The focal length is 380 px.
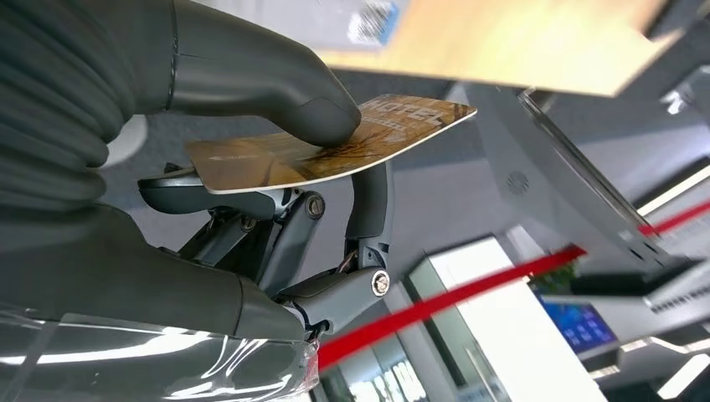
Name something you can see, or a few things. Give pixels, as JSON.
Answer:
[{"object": "brown-gold card", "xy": [403, 129]}]

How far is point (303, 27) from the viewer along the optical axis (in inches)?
7.82
